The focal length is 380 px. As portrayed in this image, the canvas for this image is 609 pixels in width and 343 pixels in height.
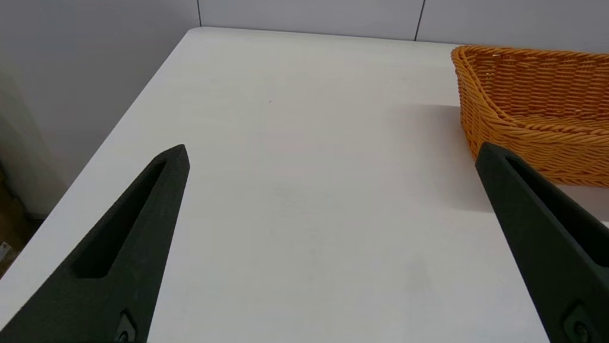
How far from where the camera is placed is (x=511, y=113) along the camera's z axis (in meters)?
0.527

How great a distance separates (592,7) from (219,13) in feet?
2.140

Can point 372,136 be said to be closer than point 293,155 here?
No

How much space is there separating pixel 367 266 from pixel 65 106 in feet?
2.620

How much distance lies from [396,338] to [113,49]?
73.0cm

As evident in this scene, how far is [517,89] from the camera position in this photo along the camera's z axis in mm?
511

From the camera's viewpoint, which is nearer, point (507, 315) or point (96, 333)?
point (96, 333)

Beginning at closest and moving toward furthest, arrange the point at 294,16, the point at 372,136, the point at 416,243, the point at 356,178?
the point at 416,243
the point at 356,178
the point at 372,136
the point at 294,16

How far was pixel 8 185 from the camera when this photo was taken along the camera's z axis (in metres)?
1.100

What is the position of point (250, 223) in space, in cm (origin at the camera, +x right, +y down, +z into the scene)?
(-5.0, 4.8, 35.6)

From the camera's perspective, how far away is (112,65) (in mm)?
765

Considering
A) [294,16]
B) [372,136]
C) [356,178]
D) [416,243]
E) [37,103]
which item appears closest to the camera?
[416,243]

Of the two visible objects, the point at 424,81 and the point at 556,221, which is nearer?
the point at 556,221

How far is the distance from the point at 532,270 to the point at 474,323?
0.233 meters

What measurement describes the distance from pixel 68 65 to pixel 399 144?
2.255 feet

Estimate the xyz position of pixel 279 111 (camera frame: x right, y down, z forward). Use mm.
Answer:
(-33, -78, 502)

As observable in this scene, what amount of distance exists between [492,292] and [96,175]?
0.387 metres

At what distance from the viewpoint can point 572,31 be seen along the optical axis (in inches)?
26.79

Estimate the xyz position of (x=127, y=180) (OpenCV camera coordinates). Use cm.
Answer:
(-17.7, 0.9, 38.6)

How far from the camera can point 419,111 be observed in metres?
0.524

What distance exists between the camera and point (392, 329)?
28.6cm

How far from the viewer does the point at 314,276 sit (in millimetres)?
317

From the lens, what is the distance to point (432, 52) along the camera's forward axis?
67.7cm
